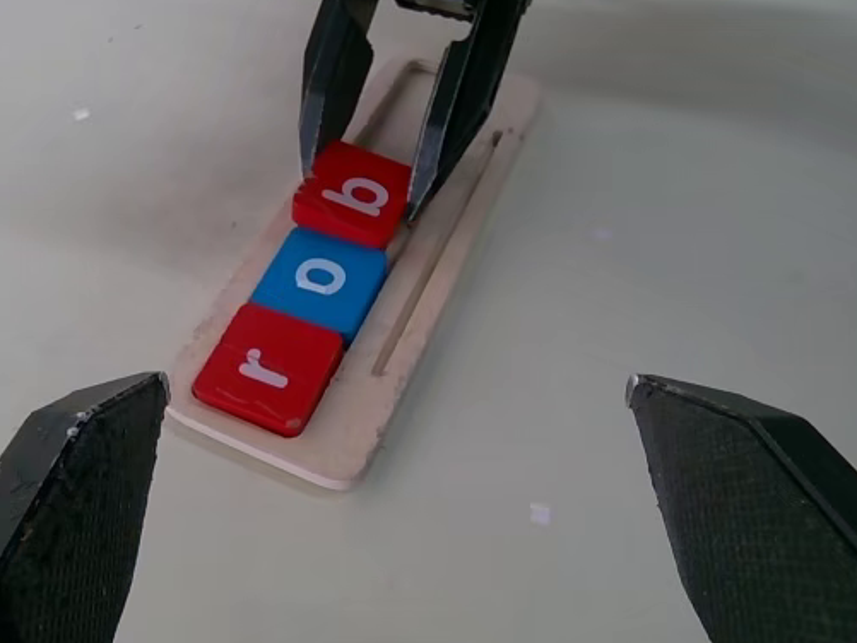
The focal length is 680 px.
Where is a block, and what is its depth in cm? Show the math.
Position in the image: (322, 279)
Endpoints: (275, 258), (372, 301)
Span in the image = √((372 − 275)² + (301 − 258)²) = 106 px
Actual span ≈ 3.2 cm
Depth = focal length × actual span / span in the image = 680 × 3.2 / 106 = 20.5 cm
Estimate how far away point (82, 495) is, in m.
0.072
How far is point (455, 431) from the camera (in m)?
0.186
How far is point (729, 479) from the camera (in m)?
0.078
